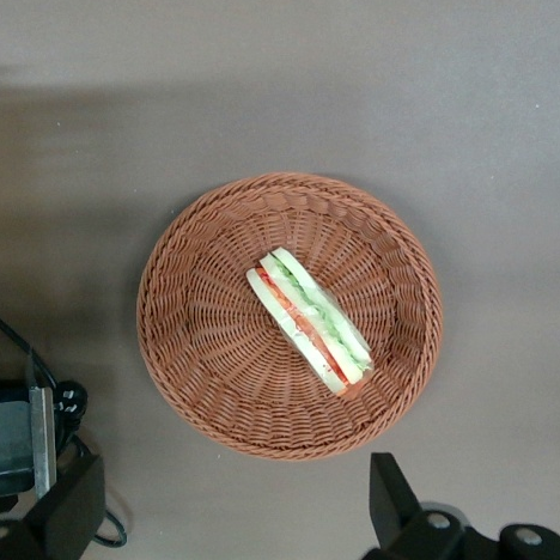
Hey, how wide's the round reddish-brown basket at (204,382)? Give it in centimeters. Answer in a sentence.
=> The estimated width of the round reddish-brown basket at (204,382) is 29.0 centimeters.
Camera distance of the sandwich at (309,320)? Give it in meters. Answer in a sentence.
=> The distance between the lens and the sandwich at (309,320) is 0.406 meters.
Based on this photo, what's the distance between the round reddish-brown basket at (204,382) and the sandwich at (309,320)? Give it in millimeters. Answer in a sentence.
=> The 3D distance between the round reddish-brown basket at (204,382) and the sandwich at (309,320) comes to 160 millimeters.
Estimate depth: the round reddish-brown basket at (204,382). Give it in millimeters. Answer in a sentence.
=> The round reddish-brown basket at (204,382) sits 495 millimeters from the camera.
